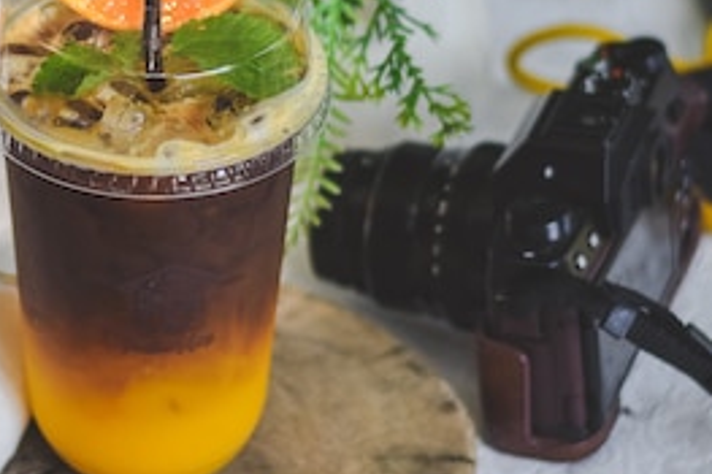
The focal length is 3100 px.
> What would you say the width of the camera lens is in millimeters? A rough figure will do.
54
